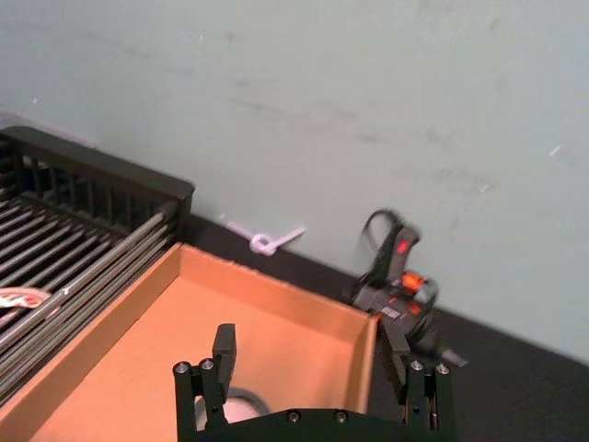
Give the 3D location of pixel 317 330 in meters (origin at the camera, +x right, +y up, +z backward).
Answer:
(0.020, -0.099, -0.347)

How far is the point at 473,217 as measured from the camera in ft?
1.17

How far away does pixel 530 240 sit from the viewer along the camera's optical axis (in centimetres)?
35.0

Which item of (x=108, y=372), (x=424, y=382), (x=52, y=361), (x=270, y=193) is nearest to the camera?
(x=424, y=382)

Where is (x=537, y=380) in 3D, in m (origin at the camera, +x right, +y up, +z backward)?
(0.240, -0.154, -0.357)

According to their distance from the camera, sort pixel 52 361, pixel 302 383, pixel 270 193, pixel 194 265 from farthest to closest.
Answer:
pixel 270 193, pixel 194 265, pixel 302 383, pixel 52 361

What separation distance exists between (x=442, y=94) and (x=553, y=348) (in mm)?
308

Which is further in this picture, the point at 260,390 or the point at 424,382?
the point at 260,390

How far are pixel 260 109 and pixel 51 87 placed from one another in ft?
0.97

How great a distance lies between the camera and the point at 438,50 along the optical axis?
0.994ft

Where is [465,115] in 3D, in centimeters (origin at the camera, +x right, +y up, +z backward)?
(14.9, 9.8, -31.8)

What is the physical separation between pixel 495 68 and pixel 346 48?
12.6 centimetres

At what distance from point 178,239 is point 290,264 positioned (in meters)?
0.13

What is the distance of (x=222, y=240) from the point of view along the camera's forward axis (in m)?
0.44

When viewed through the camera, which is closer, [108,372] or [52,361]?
[52,361]

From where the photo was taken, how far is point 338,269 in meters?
0.44

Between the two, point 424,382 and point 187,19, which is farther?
point 187,19

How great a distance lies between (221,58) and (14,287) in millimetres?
285

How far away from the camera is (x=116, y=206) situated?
0.39m

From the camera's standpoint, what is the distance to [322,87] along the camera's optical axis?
0.35 metres

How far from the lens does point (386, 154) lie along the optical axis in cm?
35.5

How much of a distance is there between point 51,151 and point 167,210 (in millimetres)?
142

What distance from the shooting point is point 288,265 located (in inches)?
16.67
